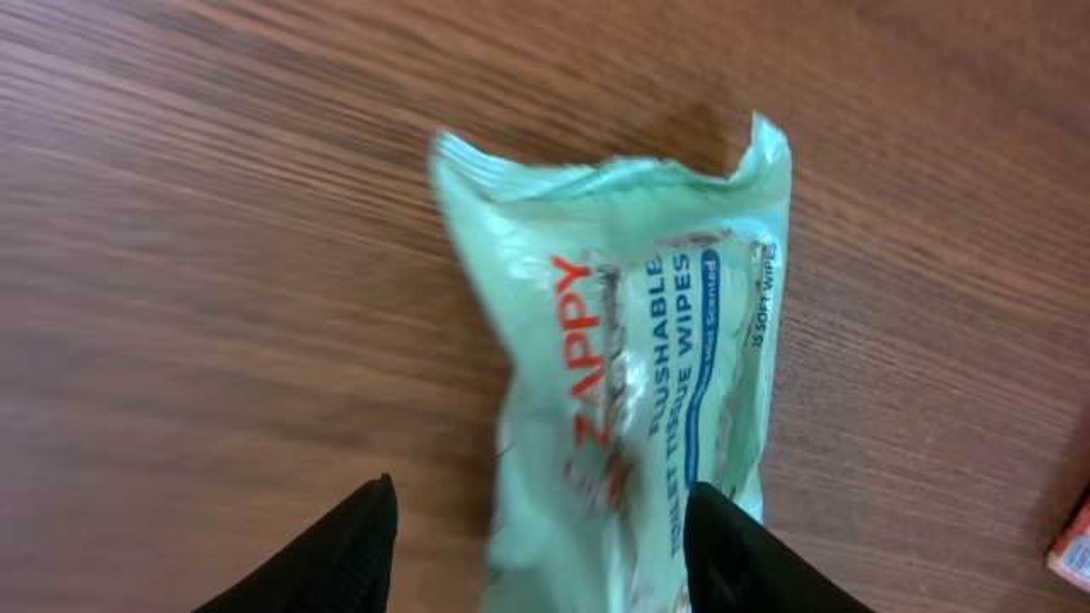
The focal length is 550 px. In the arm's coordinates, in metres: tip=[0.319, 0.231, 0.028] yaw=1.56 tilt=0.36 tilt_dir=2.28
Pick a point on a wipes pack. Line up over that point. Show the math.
Wipes pack: at (622, 252)
Where the gripper would land: (498, 428)
Error right in the image ≈ 0.025 m
Error up in the image ≈ 0.041 m
Image right, in the arm's axes = (cos(yaw), sin(yaw)) = (cos(1.56), sin(1.56)) = (0.011, 1.000)
Image up, in the arm's axes = (-sin(yaw), cos(yaw)) = (-1.000, 0.011)
Move = error right · image right + error up · image up = 0.025 · (0.011, 1.000) + 0.041 · (-1.000, 0.011) = (-0.041, 0.025) m
New position = tip + move = (0.319, 0.231) + (-0.041, 0.025) = (0.278, 0.256) m
Length of the move = √((-0.041)² + 0.025²) = 0.048 m
Lined up to begin with (within 0.02 m)? 0.048 ≥ 0.02, so no
